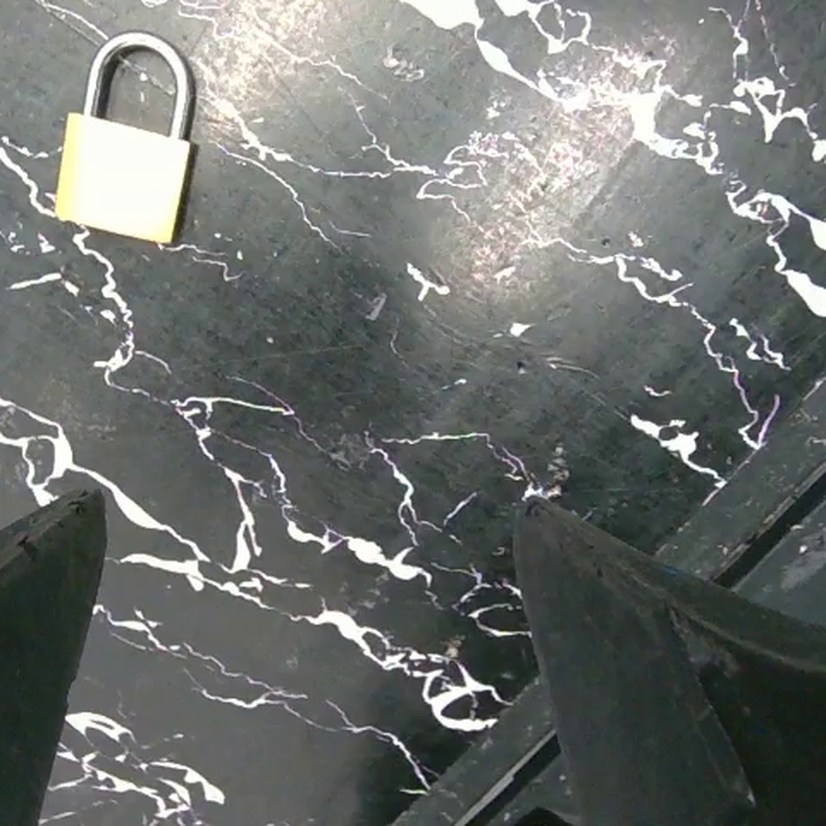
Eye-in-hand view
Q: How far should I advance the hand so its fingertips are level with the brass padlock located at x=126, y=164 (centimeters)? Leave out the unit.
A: 15.7
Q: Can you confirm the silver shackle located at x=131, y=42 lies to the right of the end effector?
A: no
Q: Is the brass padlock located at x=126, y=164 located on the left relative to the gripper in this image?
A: yes
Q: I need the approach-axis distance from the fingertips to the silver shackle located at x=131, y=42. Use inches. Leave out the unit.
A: 7.1
